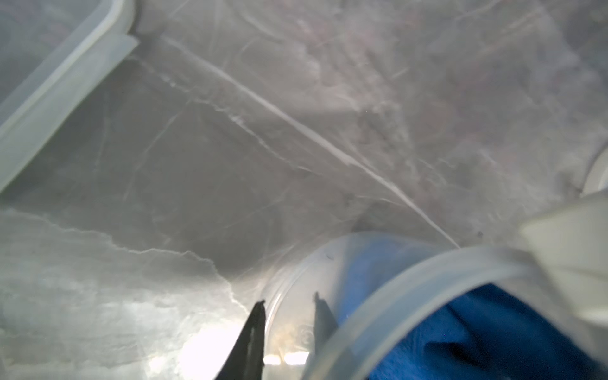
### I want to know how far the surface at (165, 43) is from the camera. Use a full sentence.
The range from the camera to the surface at (165, 43) is 4.3 in.

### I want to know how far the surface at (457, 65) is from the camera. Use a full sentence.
The range from the camera to the surface at (457, 65) is 5.9 in.

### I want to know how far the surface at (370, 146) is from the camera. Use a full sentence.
The range from the camera to the surface at (370, 146) is 5.4 in.

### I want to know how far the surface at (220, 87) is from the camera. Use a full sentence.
The range from the camera to the surface at (220, 87) is 4.5 in.

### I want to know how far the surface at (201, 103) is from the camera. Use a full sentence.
The range from the camera to the surface at (201, 103) is 4.5 in.

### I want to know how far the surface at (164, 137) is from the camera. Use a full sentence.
The range from the camera to the surface at (164, 137) is 4.3 in.

